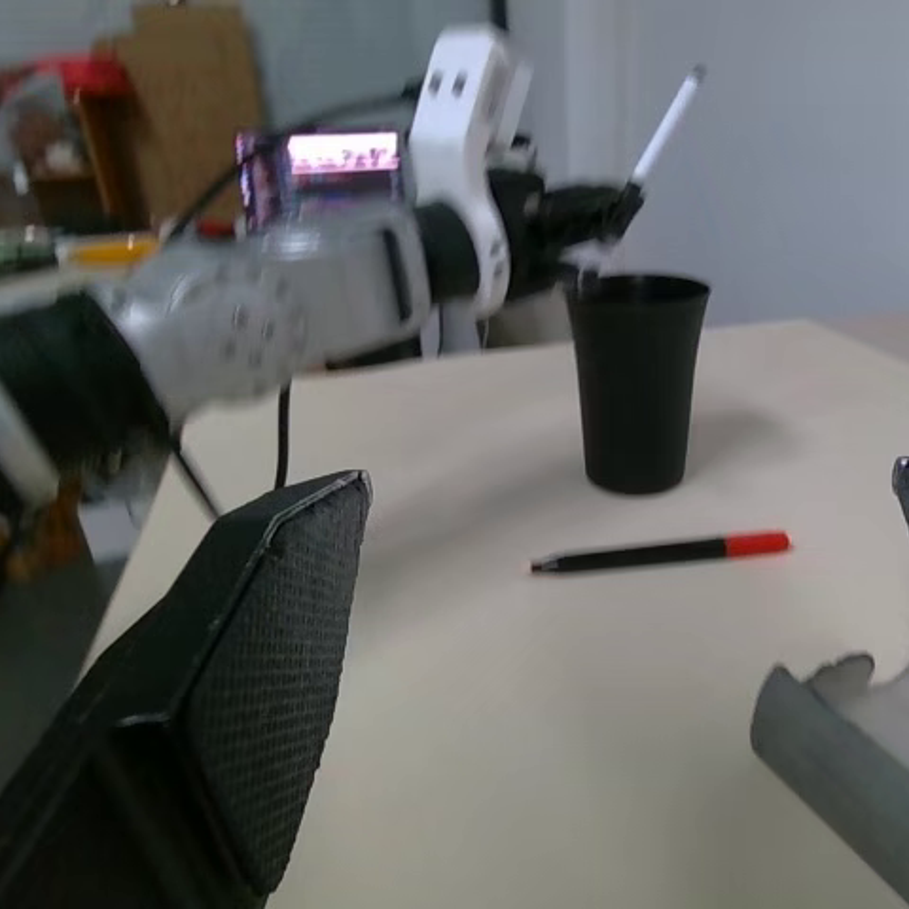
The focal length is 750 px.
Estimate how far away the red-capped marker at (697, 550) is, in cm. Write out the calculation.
True size ≈ 12.9 cm
Endpoints: (530, 567), (788, 541)
Size in the image = √((788 - 530)² + (567 - 541)²) = 259 px
Depth = focal length · true size / size in the image = 750 · 12.9 / 259 = 37.4 cm
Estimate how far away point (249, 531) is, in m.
0.073
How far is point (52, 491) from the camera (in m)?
0.241
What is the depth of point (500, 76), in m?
0.308
